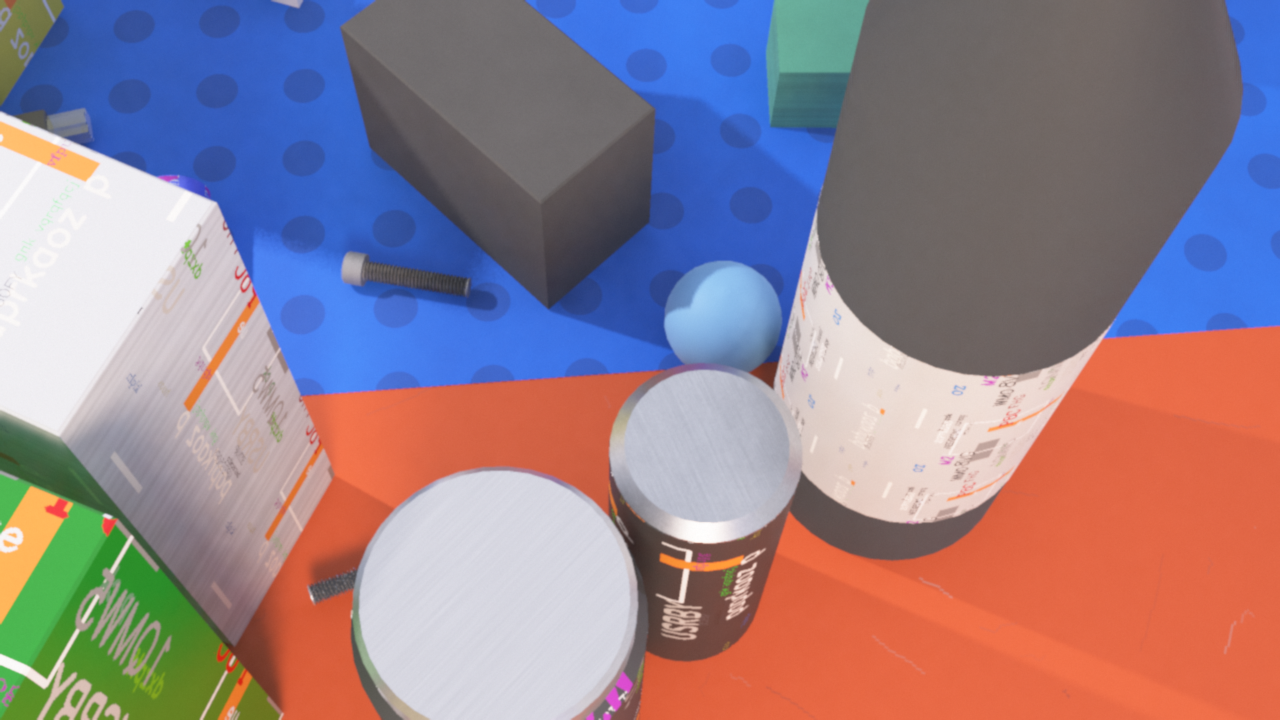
How far is the jar at (500,605) from where the picture was taken? Use a full sentence.
Answer: The z-distance from the camera to the jar at (500,605) is 380 mm.
How much extra distance from the camera does the block at (811,60) have compared with the point at (267,416)? Use a full sentence.
Answer: Along the optical axis, the block at (811,60) lies beyond the point at (267,416) by 120 mm.
farther from camera: the point at (792,21) than the point at (187,418)? (yes/no)
Answer: yes
Along the viewing direction, how far away is the point at (1205,519)? Use a full sentence.
Answer: Looking through the camera, the point at (1205,519) is about 551 mm away.
